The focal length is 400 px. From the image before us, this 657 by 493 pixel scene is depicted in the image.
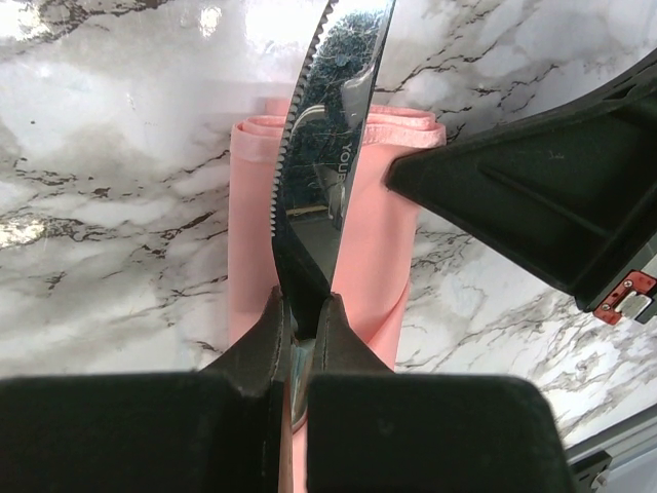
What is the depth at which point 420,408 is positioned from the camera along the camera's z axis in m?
0.032

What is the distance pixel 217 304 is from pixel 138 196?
0.180ft

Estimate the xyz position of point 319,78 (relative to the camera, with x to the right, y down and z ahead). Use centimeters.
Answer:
(-0.3, -4.0, 9.2)

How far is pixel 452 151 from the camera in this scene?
0.149 metres

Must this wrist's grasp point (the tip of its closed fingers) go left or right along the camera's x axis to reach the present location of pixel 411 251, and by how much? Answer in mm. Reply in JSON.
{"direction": "right", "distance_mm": 43}

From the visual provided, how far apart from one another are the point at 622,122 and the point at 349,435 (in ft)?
0.473

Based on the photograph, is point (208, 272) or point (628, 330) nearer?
point (208, 272)

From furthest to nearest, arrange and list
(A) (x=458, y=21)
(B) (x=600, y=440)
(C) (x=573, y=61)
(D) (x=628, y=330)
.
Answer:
(B) (x=600, y=440)
(D) (x=628, y=330)
(C) (x=573, y=61)
(A) (x=458, y=21)

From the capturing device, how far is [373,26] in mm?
87

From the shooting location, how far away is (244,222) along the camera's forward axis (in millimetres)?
141

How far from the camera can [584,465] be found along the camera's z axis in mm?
437

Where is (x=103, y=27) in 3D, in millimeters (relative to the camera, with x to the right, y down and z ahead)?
(-66, -65, 115)

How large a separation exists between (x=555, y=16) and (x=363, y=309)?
0.156m

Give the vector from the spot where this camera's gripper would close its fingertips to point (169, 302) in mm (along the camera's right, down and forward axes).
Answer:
(-58, 2, 11)

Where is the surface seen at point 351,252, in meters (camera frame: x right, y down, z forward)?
(0.008, 0.000, 0.167)

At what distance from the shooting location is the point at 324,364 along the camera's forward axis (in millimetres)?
82

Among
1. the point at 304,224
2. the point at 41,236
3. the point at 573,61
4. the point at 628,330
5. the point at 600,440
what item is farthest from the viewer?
the point at 600,440

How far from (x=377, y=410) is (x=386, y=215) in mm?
140

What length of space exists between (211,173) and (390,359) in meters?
0.123

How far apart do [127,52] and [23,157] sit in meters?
0.045

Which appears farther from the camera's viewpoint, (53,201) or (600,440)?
(600,440)

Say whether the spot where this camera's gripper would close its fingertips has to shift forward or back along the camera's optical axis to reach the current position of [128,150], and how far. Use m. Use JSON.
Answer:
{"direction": "back", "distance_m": 0.018}

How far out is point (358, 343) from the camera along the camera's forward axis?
0.095 m

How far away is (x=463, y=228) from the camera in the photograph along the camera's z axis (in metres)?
0.157

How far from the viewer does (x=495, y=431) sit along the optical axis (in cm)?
3.0

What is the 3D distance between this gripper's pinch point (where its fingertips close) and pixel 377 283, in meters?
0.041

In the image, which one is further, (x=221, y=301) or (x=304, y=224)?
(x=221, y=301)
